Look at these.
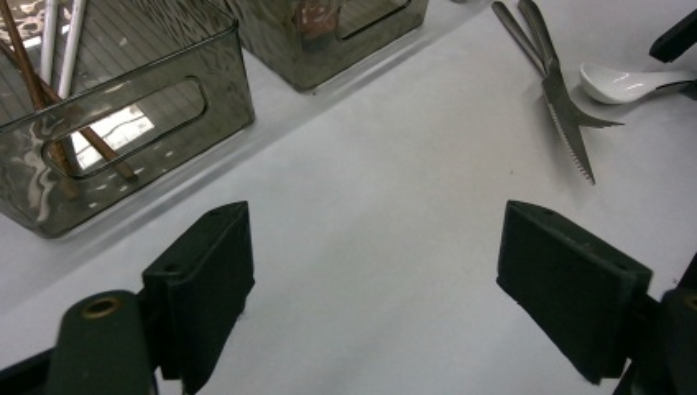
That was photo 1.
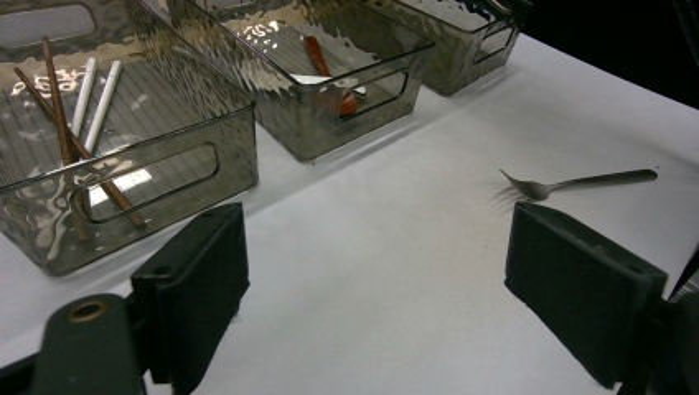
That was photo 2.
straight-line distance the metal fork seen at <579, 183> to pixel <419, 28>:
23 centimeters
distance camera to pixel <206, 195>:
26 centimeters
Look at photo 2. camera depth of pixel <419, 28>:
39 centimeters
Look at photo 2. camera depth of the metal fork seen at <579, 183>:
34 centimeters
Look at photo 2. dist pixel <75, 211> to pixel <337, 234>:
16 centimeters
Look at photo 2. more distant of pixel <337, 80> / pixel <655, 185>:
pixel <655, 185>
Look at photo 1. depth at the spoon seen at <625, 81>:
30 centimeters
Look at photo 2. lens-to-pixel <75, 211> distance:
20 centimeters
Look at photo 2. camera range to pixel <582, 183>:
34 centimeters
